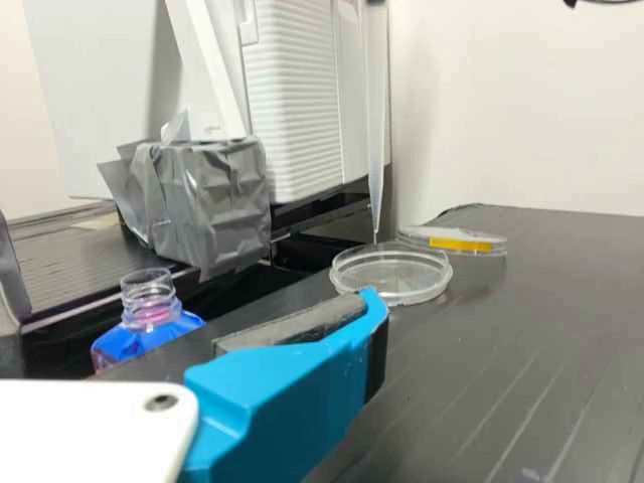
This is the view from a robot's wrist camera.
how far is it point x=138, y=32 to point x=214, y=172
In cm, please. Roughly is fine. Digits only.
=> 22
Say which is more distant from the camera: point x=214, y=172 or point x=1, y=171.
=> point x=1, y=171
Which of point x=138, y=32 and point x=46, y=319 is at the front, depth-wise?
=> point x=46, y=319
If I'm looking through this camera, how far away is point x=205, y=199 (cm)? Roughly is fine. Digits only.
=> 40
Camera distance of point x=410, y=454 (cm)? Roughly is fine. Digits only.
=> 18
